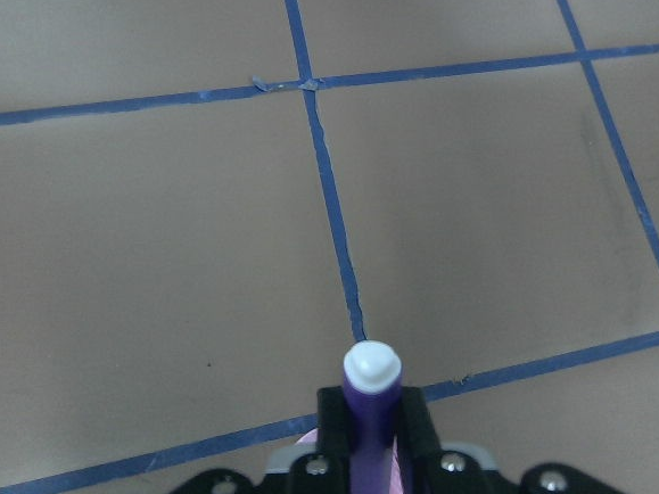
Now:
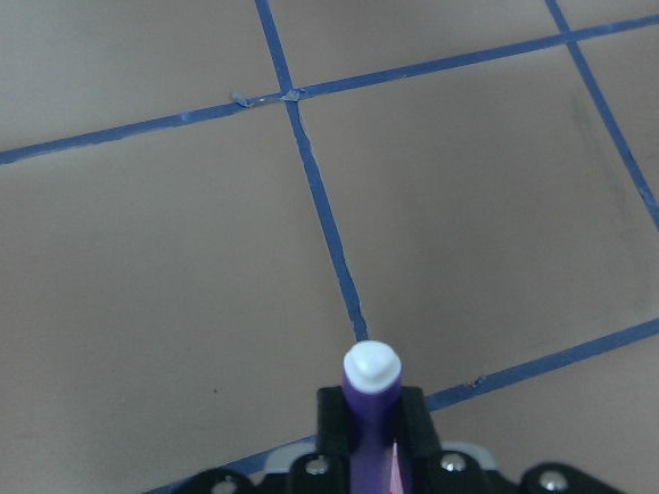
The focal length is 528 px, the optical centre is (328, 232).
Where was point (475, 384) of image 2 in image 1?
[463, 382]
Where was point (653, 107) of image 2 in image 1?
[658, 132]
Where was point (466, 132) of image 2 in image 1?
[476, 137]
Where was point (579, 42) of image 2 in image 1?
[593, 61]
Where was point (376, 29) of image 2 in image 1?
[397, 28]
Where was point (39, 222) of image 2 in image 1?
[49, 183]
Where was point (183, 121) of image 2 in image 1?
[201, 99]
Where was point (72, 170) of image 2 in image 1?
[86, 135]
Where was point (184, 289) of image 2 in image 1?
[188, 263]
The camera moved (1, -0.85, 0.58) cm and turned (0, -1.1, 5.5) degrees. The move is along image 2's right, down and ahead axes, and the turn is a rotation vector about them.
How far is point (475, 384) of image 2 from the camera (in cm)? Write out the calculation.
Match in image 1: (463, 382)
Lens distortion: small
Without the rotation = (463, 382) rotated by (0, 1.1, -5.5) degrees = (488, 369)
Disparity in y = 369 - 384 = -15 px
Pixels from centre = 369 - 232 = 137 px
Depth = (focal length · move down - pixels from centre · move ahead) / disparity = (528 · (-0.85) - 137 · 0.58) / (-15) = (-448.8 - 79.46) / (-15) = -528.26 / (-15) = 35.2 cm
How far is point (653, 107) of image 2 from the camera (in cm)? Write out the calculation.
Match in image 1: (658, 132)
Lens distortion: small
Without the rotation = (658, 132) rotated by (0, 1.1, -5.5) degrees = (661, 99)
Disparity in x = 661 - 653 = 8 px, too small to triangulate
Estimated depth ≈ 42.9 cm
